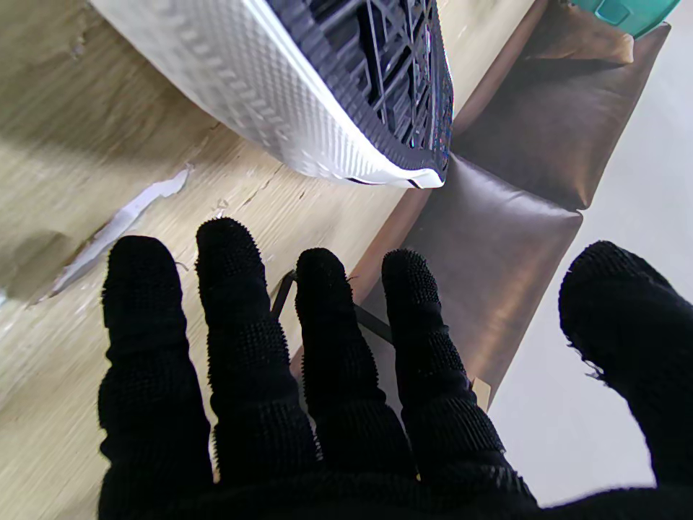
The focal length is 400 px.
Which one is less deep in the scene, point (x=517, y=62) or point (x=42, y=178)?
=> point (x=42, y=178)
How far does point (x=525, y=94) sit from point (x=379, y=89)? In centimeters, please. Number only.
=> 56.3
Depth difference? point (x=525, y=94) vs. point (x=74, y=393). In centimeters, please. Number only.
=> 40.1
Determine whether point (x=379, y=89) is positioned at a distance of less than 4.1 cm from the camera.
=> no
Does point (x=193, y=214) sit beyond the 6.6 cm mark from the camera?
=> yes
